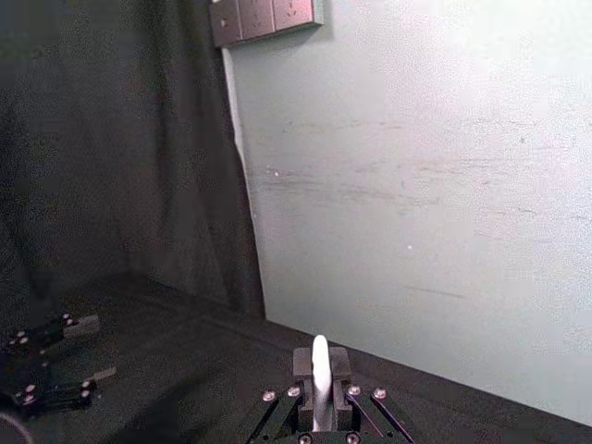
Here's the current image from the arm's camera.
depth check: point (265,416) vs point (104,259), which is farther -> point (104,259)
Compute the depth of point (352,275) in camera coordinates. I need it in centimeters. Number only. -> 82.8
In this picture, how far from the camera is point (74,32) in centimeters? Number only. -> 66.5
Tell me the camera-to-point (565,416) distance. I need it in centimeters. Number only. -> 65.7
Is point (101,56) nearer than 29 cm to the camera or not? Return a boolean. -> false
